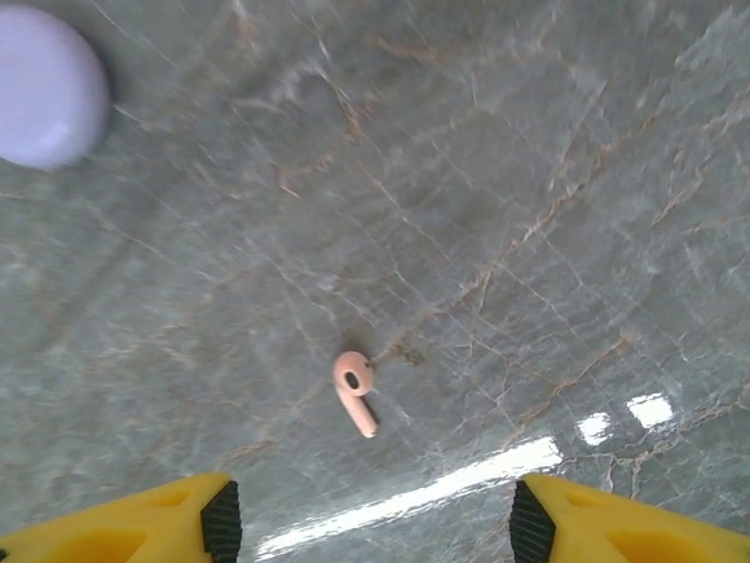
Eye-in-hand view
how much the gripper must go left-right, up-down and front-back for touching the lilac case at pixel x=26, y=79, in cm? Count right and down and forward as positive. -11.0, -6.8, +10.4
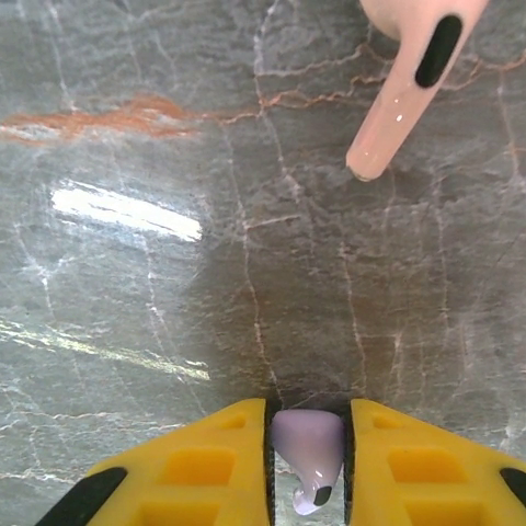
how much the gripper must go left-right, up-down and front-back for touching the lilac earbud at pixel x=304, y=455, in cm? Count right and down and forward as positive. -0.2, +0.2, -0.7
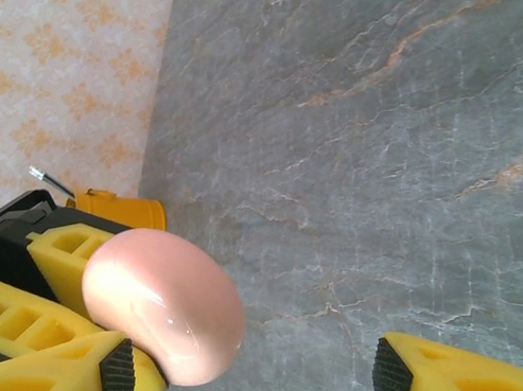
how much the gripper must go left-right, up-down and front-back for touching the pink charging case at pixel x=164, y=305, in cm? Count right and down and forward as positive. -2.2, -0.4, +1.0
